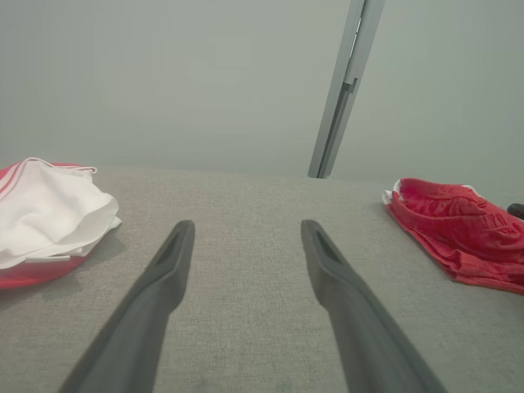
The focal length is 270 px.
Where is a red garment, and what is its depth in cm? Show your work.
Position in the image: (476, 234)
Edges: (464, 283), (505, 211)
Apparent size = sqrt((505 - 464)^2 + (283 - 211)^2) = 83 px
Physical size ≈ 7.7 cm
Depth = focal length * physical size / apparent size = 270 * 7.7 / 83 = 25.0 cm
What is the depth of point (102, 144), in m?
0.653
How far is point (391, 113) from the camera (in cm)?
67.8
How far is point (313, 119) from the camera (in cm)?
66.5
